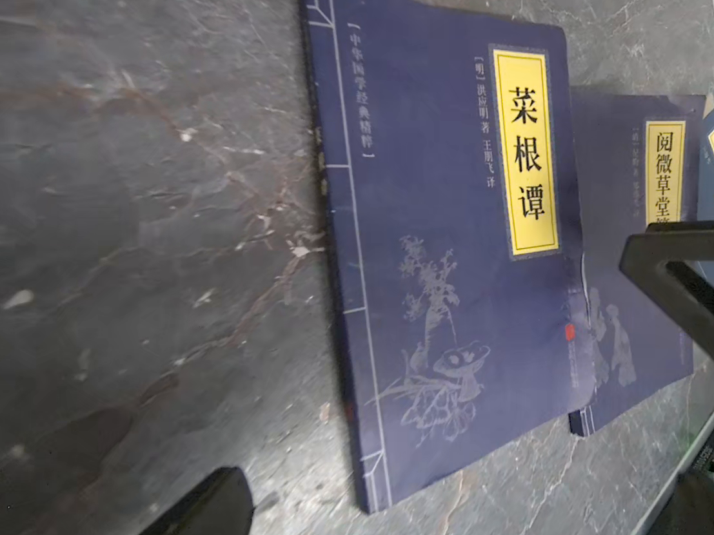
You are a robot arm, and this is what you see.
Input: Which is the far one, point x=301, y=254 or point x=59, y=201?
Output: point x=301, y=254
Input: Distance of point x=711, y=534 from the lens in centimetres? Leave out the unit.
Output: 6.8
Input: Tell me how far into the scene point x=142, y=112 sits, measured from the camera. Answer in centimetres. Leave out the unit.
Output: 14.4
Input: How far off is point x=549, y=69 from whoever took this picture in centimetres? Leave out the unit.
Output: 20.1
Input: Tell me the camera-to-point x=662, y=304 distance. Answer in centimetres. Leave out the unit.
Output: 14.9
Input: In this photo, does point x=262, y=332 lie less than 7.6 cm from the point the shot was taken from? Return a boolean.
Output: false
